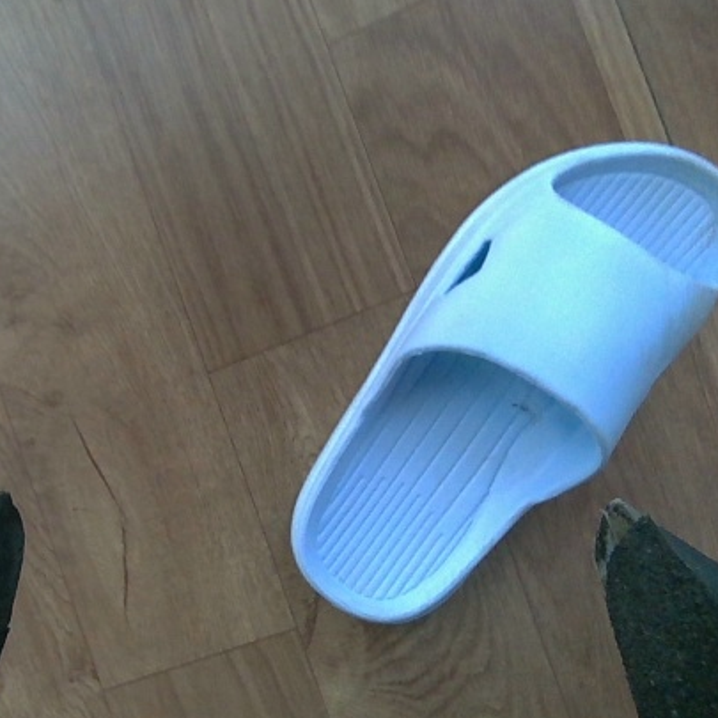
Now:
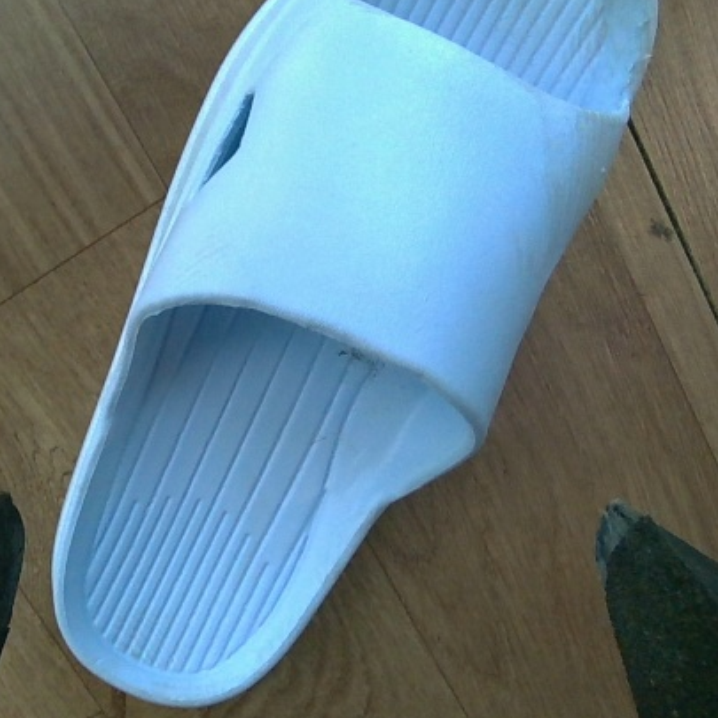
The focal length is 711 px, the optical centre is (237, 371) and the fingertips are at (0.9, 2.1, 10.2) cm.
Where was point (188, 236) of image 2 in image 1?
[446, 313]
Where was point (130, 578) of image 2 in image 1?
[348, 526]
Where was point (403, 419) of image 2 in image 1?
[549, 453]
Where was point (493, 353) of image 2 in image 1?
[620, 409]
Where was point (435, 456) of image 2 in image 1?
[569, 476]
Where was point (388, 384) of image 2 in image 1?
[543, 429]
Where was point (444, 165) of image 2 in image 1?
[603, 298]
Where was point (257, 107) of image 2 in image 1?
[494, 248]
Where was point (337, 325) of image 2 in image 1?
[532, 373]
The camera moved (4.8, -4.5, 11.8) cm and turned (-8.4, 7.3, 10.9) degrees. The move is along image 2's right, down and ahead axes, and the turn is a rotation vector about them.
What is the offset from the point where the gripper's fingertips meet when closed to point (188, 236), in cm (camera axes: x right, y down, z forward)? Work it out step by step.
Same point in image 1: (446, 313)
Lens distortion: small
Corrected for the turn = (446, 313) rotated by (8.4, -7.3, -10.9) degrees = (331, 179)
Disparity in x = 331 - 188 = 143 px
Pixels from centre = 331 - 237 = 94 px
Depth = (focal length * move right - pixels from centre * move ahead) / disparity = (711 * 4.8 - 94 * 11.8) / 143 = (3412.8 - 1109.2) / 143 = 2303.6 / 143 = 16.1 cm
Right of the camera = (x - centre x) * depth / focal length = (188 - 237) * 16.1 / 711 = -1.1 cm
Down from the camera = (y - centre y) * depth / focal length = (236 - 371) * 16.1 / 711 = -3.1 cm
Offset = (right, down, depth) - fingertips = (-1.1, -3.1, 16.1) - (0.9, 2.1, 10.2) = (-2.0, -5.2, 5.9) cm
Between the fingers? no
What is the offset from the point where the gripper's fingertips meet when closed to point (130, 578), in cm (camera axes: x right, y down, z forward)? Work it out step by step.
Same point in image 1: (348, 526)
Lens distortion: small
Corrected for the turn = (348, 526) rotated by (8.4, -7.3, -10.9) degrees = (272, 404)
Disparity in y = 404 - 578 = -174 px
Pixels from centre = 404 - 371 = 33 px
Depth = (focal length * move down - pixels from centre * move ahead) / disparity = (711 * (-4.5) - 33 * 11.8) / (-174) = (-3199.5 - 389.4) / (-174) = -3588.9 / (-174) = 20.6 cm
Right of the camera = (x - centre x) * depth / focal length = (130 - 237) * 20.6 / 711 = -3.1 cm
Down from the camera = (y - centre y) * depth / focal length = (578 - 371) * 20.6 / 711 = 6.0 cm
Offset = (right, down, depth) - fingertips = (-3.1, 6.0, 20.6) - (0.9, 2.1, 10.2) = (-4.0, 3.9, 10.4) cm
Between the fingers? no
